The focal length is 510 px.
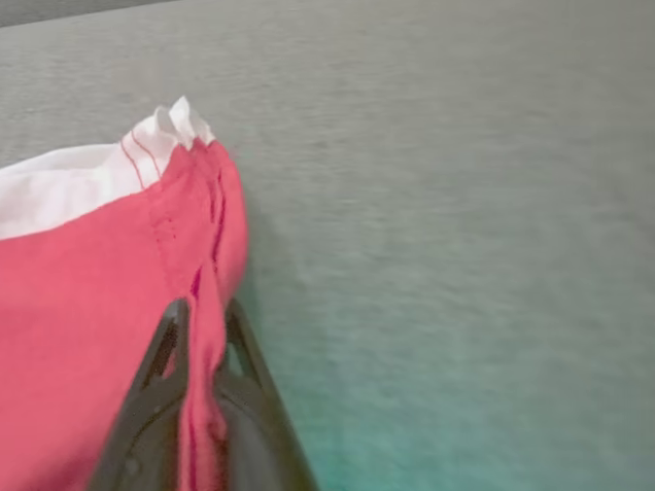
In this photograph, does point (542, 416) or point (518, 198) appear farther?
point (518, 198)

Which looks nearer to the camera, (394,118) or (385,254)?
(385,254)

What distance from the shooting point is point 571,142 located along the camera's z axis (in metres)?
0.175

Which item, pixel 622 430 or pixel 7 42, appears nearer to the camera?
pixel 622 430

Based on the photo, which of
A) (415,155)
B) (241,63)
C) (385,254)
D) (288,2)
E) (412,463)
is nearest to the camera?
(412,463)

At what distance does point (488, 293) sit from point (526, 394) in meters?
0.026

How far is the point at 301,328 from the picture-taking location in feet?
0.412

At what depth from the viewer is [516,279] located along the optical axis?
0.141 m

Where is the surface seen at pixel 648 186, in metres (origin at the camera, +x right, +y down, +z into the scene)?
(0.087, -0.016, 0.166)

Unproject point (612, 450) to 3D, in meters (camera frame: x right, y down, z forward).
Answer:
(0.058, 0.043, 0.118)

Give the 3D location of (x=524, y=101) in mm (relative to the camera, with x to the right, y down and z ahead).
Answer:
(62, -46, 187)

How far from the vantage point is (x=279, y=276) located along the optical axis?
13.4 cm

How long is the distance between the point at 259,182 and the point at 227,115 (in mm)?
35

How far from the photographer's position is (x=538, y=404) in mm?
122

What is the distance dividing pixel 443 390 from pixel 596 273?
0.175 ft

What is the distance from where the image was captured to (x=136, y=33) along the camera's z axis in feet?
0.696

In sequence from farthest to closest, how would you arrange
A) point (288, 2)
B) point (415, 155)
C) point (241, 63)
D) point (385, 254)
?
point (288, 2)
point (241, 63)
point (415, 155)
point (385, 254)

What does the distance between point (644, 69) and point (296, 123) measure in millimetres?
121

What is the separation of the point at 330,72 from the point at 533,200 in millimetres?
82

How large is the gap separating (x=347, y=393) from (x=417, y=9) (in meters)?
0.170

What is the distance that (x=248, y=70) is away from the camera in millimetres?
192

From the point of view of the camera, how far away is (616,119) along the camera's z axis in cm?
18.4

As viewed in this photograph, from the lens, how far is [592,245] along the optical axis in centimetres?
15.0
